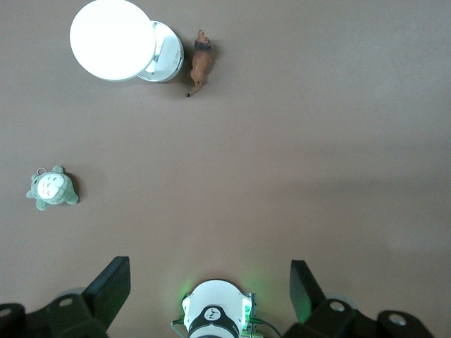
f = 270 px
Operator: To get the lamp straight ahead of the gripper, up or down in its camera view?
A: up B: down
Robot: A: up
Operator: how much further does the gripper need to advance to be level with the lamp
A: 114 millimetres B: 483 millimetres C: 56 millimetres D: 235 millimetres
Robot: D: 235 millimetres
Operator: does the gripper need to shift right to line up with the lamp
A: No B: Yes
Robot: A: No
